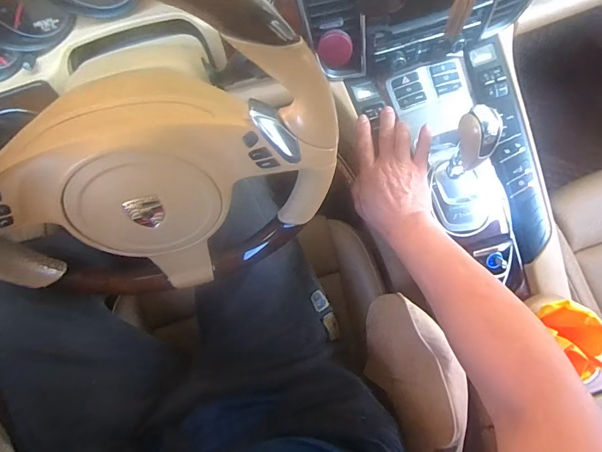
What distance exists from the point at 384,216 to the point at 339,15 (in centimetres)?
25.4

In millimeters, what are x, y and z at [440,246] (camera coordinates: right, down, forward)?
(162, 24, 424)

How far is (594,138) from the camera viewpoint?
0.942 meters

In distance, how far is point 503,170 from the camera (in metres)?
0.532

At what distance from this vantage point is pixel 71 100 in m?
0.330

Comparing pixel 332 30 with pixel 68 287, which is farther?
pixel 68 287

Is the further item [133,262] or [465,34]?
[133,262]

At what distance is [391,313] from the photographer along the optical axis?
1.674 ft

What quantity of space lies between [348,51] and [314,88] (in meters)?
0.206

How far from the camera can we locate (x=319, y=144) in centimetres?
33.5

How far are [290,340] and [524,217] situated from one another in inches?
14.82

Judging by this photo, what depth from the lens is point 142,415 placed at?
1.616 feet

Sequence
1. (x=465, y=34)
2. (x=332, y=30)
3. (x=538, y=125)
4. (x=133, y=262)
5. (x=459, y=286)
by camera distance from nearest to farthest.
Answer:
1. (x=459, y=286)
2. (x=332, y=30)
3. (x=465, y=34)
4. (x=133, y=262)
5. (x=538, y=125)

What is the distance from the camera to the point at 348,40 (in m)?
0.454

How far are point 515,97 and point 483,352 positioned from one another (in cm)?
38.6

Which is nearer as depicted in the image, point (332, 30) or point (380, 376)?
point (332, 30)

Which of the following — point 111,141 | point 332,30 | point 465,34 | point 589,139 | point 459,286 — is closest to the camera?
point 111,141

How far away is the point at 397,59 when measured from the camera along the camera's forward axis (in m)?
0.507

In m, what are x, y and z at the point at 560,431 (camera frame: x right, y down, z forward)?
(0.192, 0.152, 0.270)

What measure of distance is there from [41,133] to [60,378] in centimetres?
37.0

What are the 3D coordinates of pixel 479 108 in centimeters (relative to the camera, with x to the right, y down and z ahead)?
(21.4, -14.0, 43.7)

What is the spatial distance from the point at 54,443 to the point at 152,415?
0.124 metres

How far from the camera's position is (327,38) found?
0.456 metres
